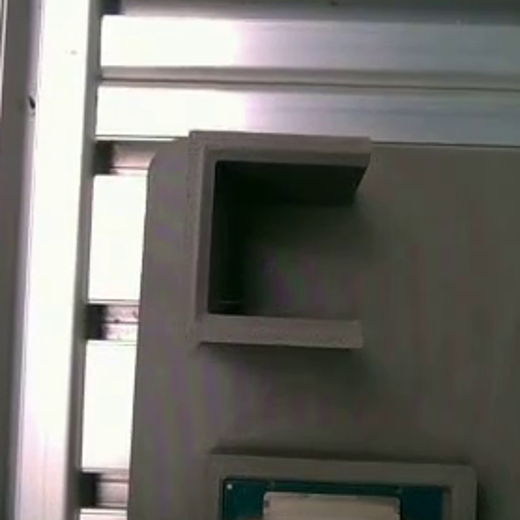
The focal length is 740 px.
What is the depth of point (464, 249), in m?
0.174
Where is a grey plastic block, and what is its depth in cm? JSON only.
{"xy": [257, 182], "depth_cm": 15.4}
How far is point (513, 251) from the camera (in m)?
0.173
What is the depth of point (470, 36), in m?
0.184
